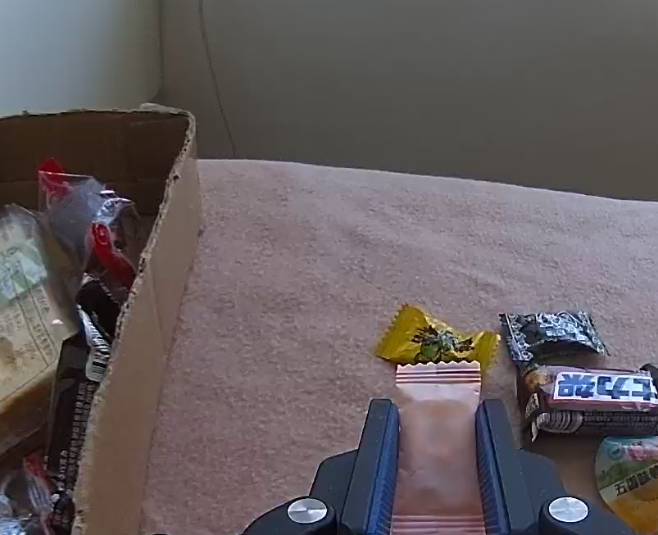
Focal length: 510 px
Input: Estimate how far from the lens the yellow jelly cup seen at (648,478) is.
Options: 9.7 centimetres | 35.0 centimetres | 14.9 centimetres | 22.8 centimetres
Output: 14.9 centimetres
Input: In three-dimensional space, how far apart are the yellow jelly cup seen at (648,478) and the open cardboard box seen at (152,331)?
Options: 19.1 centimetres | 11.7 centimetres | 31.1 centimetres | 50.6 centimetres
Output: 19.1 centimetres
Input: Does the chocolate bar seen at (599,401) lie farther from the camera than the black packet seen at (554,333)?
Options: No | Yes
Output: No
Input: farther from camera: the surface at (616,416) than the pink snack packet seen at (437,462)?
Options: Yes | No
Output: Yes
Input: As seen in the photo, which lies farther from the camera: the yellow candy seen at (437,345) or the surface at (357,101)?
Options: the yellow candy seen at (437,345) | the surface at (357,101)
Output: the surface at (357,101)
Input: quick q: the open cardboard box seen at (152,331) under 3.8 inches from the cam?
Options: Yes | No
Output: No
